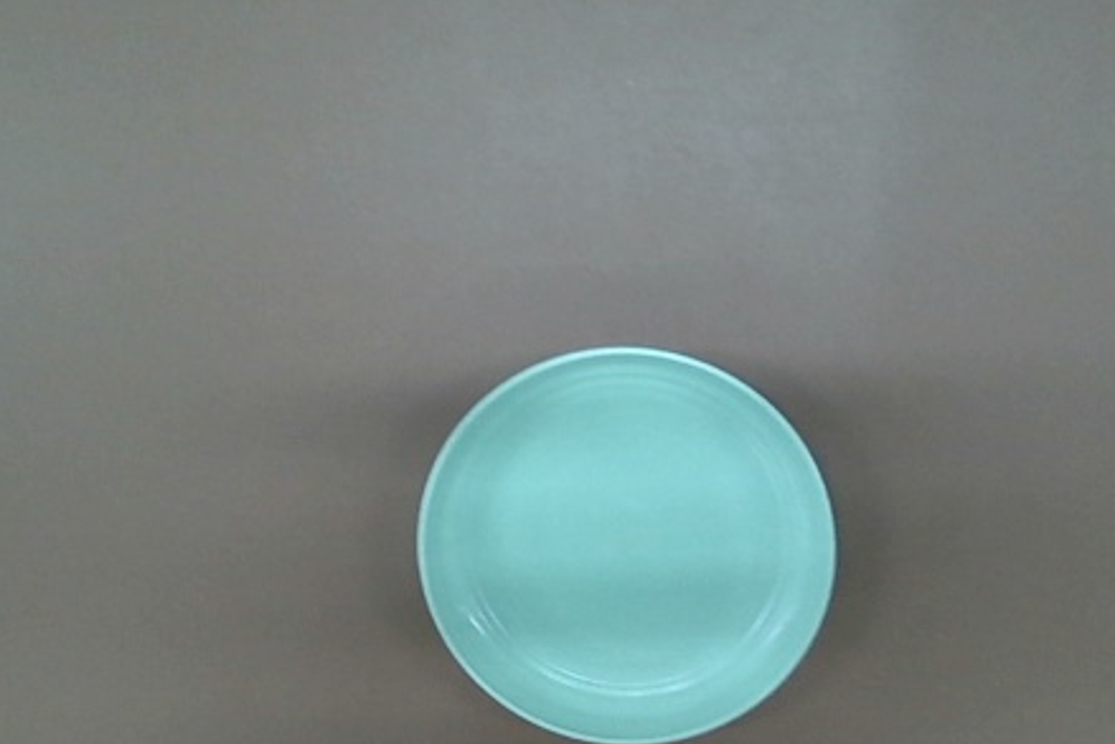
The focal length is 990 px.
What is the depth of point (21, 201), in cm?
47.0
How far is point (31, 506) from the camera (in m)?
0.51
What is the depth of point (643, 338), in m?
0.47
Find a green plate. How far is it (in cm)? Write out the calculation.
Position in the image: (631, 537)
Edge pixels: (420, 545), (836, 545)
Apparent size = 836 - 420 = 416 px
True size ≈ 19.7 cm
Depth = focal length * true size / apparent size = 990 * 19.7 / 416 = 46.9 cm
